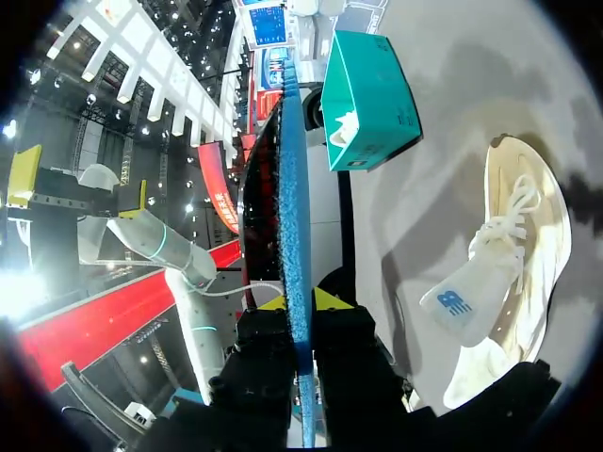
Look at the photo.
So how far away from us is the thin insole located at 290,188 in this picture? Use a full sentence. From the lens, the thin insole located at 290,188 is about 0.06m away.
which is deeper the spot at pixel 414,360 or the spot at pixel 212,176
Use a full sentence. Between the spot at pixel 414,360 and the spot at pixel 212,176, the greater distance from the camera belongs to the spot at pixel 212,176.
The spot at pixel 220,116: less than 4m from camera? (yes/no) No
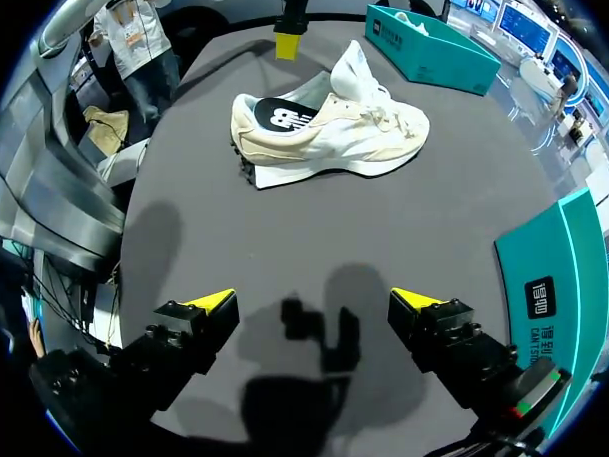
So how far away from us is the tongue located at 361,73 in this picture? Use a full sentence. From the lens, the tongue located at 361,73 is about 0.17m away.
which is deeper the spot at pixel 319,308 or the spot at pixel 322,36
Use a full sentence. Between the spot at pixel 319,308 and the spot at pixel 322,36, the greater distance from the camera belongs to the spot at pixel 322,36.
The spot at pixel 342,253: less than 0.2m from camera? (yes/no) No
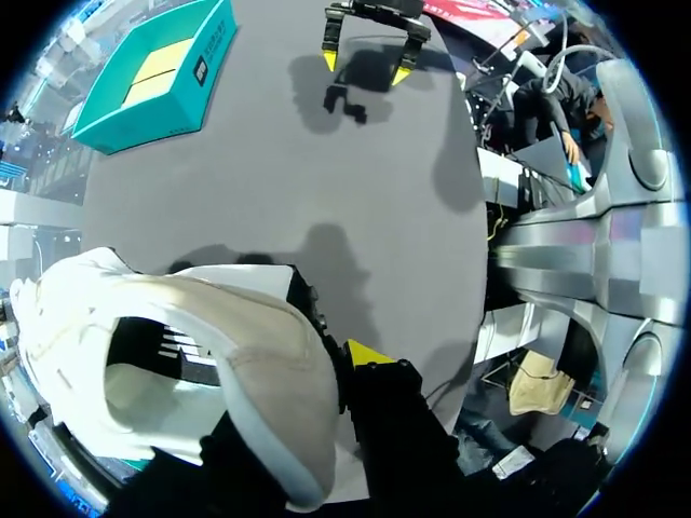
So how far away from us is the spot at pixel 402,86 in this picture? Use a full sentence. From the lens, the spot at pixel 402,86 is about 0.39m away.
which is deeper the spot at pixel 510,352 or the spot at pixel 509,315
Use a full sentence. Between the spot at pixel 510,352 and the spot at pixel 509,315, the greater distance from the camera belongs to the spot at pixel 510,352.
The spot at pixel 208,258: less than 0.8m from camera? (yes/no) Yes
